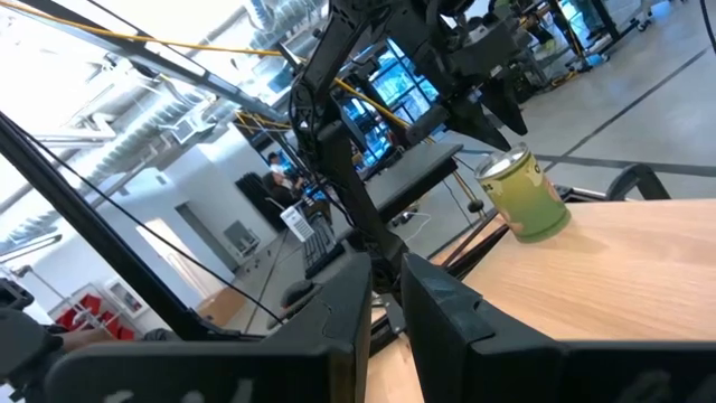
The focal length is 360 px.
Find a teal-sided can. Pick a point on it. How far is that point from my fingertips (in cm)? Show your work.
Where the fingertips would meet: at (390, 265), depth ≈ 10.9 cm
Teal-sided can: at (516, 184), depth ≈ 40.5 cm
Ahead = object depth − fingertip depth = 40.5 − 10.9 = 29.6 cm
Right of the fingertips ≈ 17.1 cm
Down from the fingertips ≈ -4.0 cm
Straight-line distance = √(ahead² + right² + down²) = √(29.6² + 17.1² + (-4.0)²) = 34.4 cm
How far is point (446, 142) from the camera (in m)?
1.17
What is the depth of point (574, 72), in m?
4.19
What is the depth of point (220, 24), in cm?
395.8
